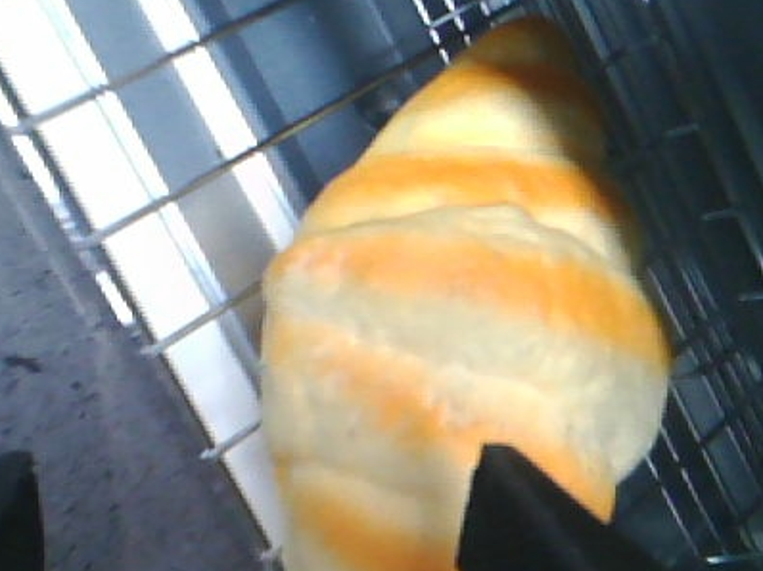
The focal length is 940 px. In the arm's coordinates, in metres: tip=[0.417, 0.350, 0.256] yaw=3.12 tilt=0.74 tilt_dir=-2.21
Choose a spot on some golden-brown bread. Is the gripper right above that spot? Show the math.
Golden-brown bread: at (457, 303)
Going straight down, the gripper lands at: (27, 506)
Gap right in the picture ~ 0.044 m
Gap up in the picture ~ 0.033 m
Picture right, in the arm's axes = (cos(yaw), sin(yaw)) = (cos(3.12), sin(3.12)) = (-1.000, 0.022)
Picture up, in the arm's axes = (-sin(yaw), cos(yaw)) = (-0.022, -1.000)
Move = gap right * picture right + gap up * picture up = 0.044 * (-1.000, 0.022) + 0.033 * (-0.022, -1.000) = (-0.045, -0.032) m
Target = tip + move = (0.417, 0.350) + (-0.045, -0.032) = (0.372, 0.318) m
Length of the move = sqrt((-0.045)**2 + (-0.032)**2) = 0.055 m
Lined up (within 0.02 m)? 0.055 >= 0.02, so no
